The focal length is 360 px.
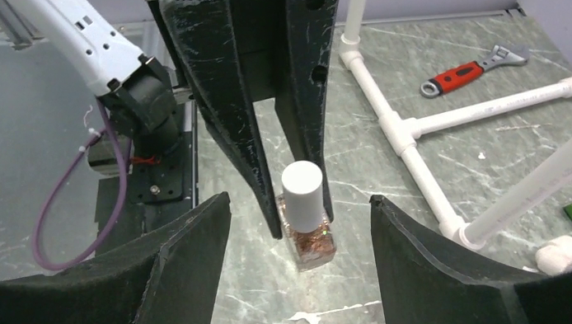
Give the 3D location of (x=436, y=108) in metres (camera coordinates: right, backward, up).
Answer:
(0.257, -0.590, 0.091)

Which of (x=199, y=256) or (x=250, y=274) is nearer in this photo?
(x=199, y=256)

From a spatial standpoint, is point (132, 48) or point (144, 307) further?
point (132, 48)

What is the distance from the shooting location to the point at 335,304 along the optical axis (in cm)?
43.1

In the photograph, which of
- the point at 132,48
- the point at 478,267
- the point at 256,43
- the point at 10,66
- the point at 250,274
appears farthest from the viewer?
the point at 10,66

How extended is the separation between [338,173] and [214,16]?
42.0 cm

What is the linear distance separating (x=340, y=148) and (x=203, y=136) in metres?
0.213

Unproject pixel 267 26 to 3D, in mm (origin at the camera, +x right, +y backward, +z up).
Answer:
(-7, -141, 54)

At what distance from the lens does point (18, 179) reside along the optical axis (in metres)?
0.524

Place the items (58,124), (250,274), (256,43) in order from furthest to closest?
(58,124)
(250,274)
(256,43)

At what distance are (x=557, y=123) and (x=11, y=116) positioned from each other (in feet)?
2.912

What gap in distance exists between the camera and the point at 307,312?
42.8 cm

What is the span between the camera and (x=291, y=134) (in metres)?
0.175

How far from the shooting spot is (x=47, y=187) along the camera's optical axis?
0.516 meters

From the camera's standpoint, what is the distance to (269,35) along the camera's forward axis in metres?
0.144

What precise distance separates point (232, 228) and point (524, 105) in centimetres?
51.6

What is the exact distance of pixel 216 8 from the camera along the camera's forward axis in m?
0.122

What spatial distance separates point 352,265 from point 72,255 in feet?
1.151

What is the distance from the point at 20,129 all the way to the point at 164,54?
252mm

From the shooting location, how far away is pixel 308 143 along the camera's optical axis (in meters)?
0.165

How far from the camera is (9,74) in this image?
0.631m

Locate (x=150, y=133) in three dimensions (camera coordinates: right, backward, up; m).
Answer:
(-0.175, -0.477, 0.038)

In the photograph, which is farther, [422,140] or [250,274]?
[422,140]
